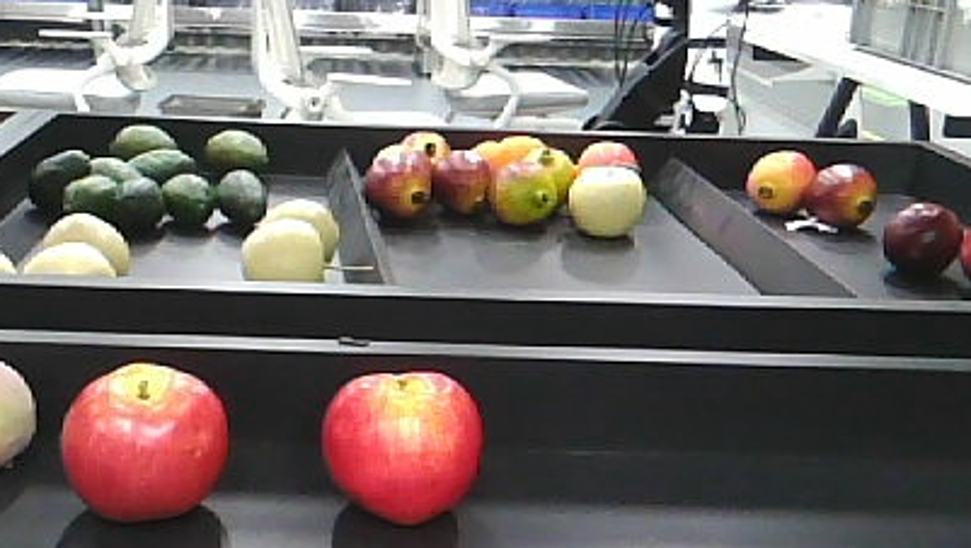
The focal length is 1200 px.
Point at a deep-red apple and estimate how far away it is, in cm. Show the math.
Location: (403, 435)
Edge pixels: (323, 448), (480, 448)
Apparent span = 480 − 323 = 157 px
Real span ≈ 9.5 cm
Depth = focal length × real span / apparent span = 1200 × 9.5 / 157 = 72.6 cm
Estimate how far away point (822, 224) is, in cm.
140.1
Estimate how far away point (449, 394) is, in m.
0.724
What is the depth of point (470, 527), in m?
0.732
